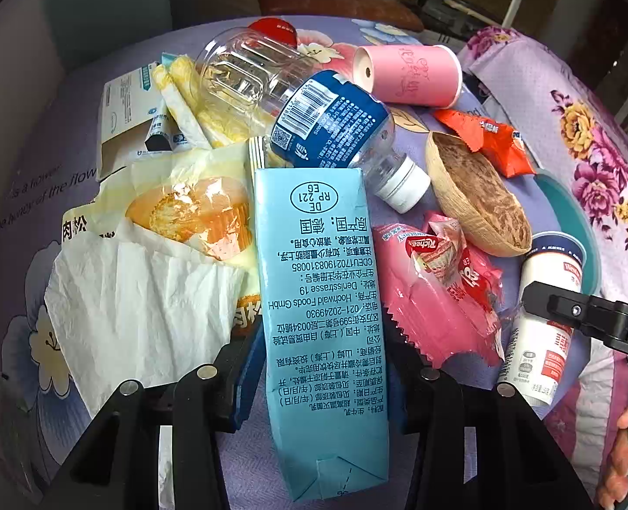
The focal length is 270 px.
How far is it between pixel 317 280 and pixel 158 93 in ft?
0.714

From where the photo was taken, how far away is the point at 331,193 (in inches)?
3.48

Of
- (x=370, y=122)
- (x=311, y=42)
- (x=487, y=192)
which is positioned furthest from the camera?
(x=311, y=42)

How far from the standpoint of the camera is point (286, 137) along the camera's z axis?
0.131 m

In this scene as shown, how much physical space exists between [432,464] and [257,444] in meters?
0.098

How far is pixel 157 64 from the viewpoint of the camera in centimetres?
18.6

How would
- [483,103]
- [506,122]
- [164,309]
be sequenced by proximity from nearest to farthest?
[164,309] → [506,122] → [483,103]

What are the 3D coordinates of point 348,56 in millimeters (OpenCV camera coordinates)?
(41, -237, 254)

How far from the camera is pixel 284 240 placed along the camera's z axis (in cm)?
8.5

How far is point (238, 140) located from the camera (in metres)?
0.152

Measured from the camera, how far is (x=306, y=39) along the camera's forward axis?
26.6cm

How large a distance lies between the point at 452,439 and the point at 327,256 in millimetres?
66

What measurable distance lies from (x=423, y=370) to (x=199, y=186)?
0.433ft

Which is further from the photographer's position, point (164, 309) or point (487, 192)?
point (487, 192)

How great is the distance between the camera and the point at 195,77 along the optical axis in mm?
140

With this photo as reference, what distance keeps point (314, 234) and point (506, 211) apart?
0.599 ft

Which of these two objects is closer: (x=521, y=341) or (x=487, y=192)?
(x=521, y=341)

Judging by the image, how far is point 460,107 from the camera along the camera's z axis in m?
0.242

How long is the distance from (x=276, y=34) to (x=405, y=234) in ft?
0.735

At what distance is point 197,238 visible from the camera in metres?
0.123

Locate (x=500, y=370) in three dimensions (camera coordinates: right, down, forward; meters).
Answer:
(0.122, 0.075, 0.131)

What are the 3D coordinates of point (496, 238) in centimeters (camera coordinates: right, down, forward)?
(10.2, -0.9, 12.5)
